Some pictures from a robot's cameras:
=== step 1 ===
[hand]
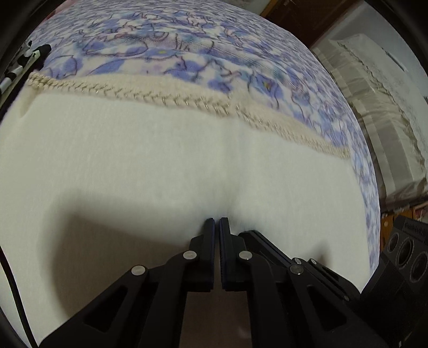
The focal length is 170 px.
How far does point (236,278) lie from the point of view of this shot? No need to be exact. 7 centimetres
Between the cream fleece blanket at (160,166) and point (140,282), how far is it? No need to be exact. 9 centimetres
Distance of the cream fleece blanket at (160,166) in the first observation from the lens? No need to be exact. 12 centimetres
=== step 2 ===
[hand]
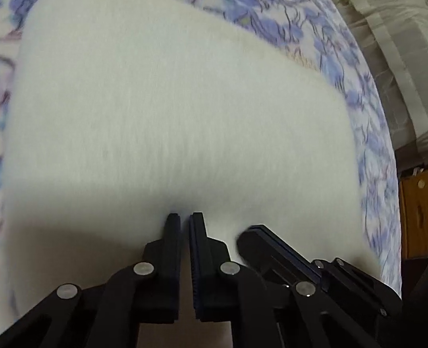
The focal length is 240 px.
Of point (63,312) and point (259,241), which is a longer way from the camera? Point (259,241)
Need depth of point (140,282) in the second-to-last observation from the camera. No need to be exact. 6 centimetres
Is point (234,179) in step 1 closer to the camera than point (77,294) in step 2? No
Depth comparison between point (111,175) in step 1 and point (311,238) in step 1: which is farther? Point (311,238) in step 1
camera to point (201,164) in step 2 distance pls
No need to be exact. 14 centimetres
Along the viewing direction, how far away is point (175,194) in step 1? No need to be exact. 12 centimetres
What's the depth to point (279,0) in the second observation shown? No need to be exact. 31 centimetres
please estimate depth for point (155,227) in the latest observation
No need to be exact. 13 centimetres
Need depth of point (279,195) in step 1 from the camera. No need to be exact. 16 centimetres
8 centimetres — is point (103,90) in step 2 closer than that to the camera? No
